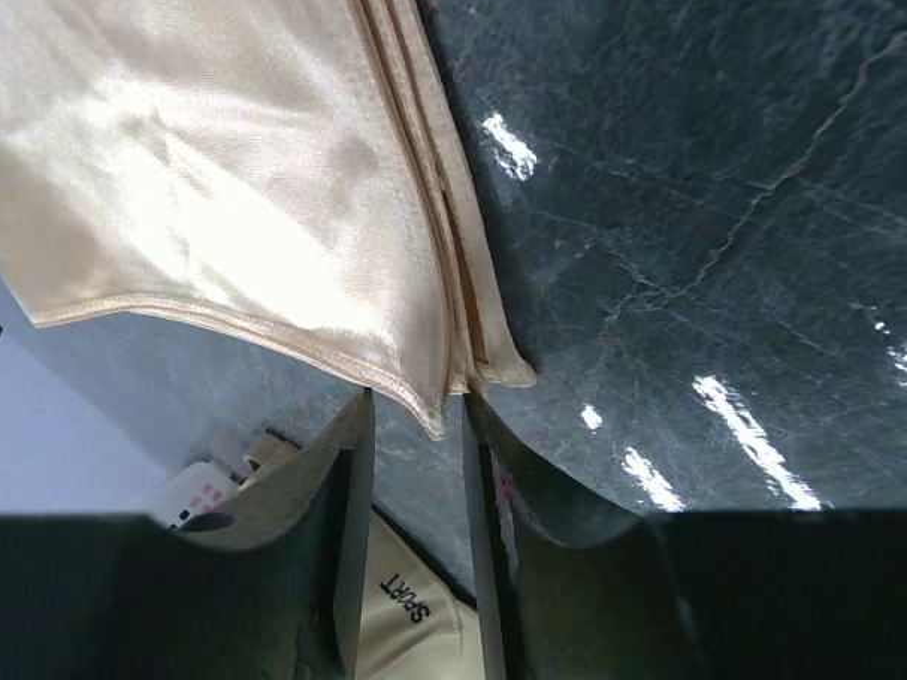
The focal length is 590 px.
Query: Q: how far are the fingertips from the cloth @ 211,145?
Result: 3.3 in
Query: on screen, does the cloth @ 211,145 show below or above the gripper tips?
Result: above
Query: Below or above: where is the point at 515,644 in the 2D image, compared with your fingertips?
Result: below
